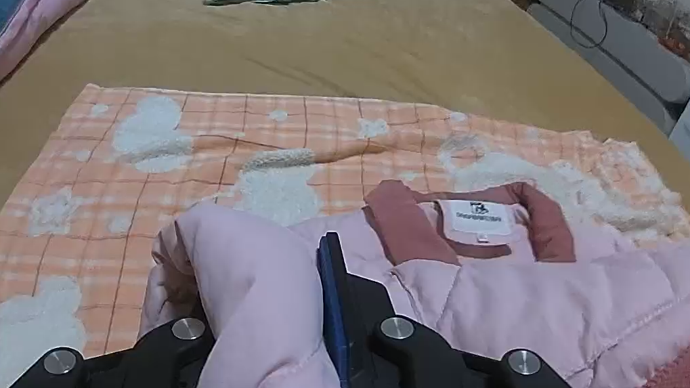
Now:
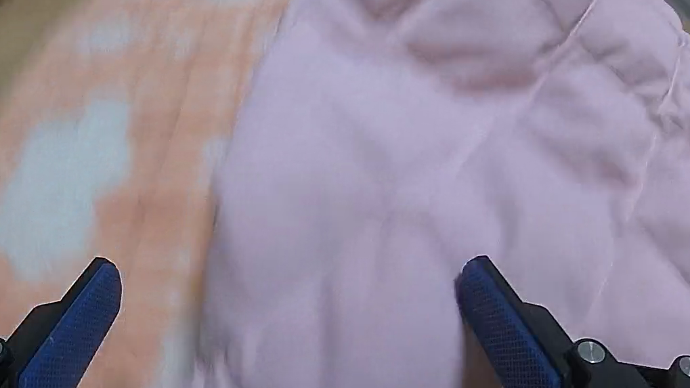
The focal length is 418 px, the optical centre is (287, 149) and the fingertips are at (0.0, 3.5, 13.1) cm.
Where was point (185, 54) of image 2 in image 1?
[121, 233]
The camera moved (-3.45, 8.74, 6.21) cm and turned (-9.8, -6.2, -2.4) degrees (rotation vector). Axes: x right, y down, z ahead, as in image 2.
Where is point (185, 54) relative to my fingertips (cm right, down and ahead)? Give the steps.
In image 1: (121, 233)
Lens distortion: too large to triangulate
Estimated depth ≈ 33.3 cm
Right of the camera ≈ -8.4 cm
Down from the camera ≈ -7.8 cm
Offset = (right, down, depth) - fingertips = (-8.4, -7.8, 33.3) - (0.0, 3.5, 13.1) = (-8.4, -11.3, 20.2) cm
Is that point where the fingertips would close? no
